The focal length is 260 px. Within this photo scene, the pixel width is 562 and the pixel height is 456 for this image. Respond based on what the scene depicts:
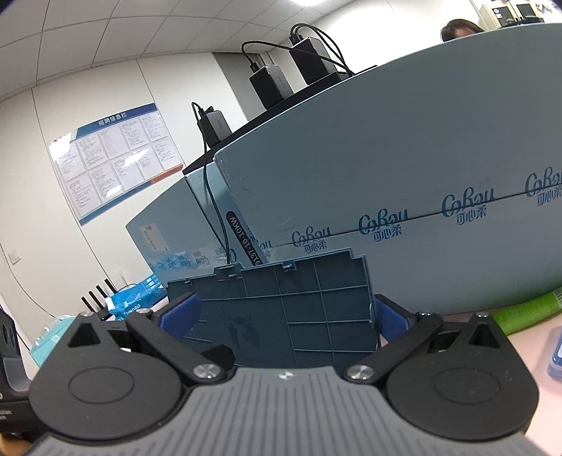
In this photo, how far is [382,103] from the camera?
190 mm

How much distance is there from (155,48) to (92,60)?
756 mm

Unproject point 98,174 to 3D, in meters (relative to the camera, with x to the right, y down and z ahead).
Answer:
(-1.500, -0.449, 1.742)

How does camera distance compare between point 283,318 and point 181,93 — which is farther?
point 181,93

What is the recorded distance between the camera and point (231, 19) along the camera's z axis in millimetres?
2293

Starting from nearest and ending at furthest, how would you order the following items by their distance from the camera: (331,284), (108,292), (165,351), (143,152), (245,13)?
(165,351)
(331,284)
(108,292)
(143,152)
(245,13)

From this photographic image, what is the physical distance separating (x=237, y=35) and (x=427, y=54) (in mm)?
3635

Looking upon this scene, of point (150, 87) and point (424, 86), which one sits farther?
point (150, 87)

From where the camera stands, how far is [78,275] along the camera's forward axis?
149.6 cm

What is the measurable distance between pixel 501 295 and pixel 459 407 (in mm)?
257

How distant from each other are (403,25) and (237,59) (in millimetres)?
2465

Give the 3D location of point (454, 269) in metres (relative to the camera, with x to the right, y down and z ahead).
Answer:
(0.174, 0.041, 0.218)

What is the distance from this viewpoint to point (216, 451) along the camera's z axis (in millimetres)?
32

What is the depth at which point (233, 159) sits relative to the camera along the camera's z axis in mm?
300

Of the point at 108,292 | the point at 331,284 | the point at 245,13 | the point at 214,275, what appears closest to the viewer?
the point at 331,284

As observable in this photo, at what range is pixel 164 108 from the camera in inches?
90.46

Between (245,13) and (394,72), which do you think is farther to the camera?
(245,13)

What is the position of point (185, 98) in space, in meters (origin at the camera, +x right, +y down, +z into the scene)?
(-1.064, -1.444, 2.506)

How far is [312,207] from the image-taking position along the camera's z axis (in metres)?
0.275

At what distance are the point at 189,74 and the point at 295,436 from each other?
3.342 meters

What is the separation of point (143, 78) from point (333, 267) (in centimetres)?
293.2

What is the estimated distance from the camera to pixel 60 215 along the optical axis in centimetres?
145.6

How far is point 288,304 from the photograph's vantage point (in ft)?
0.518
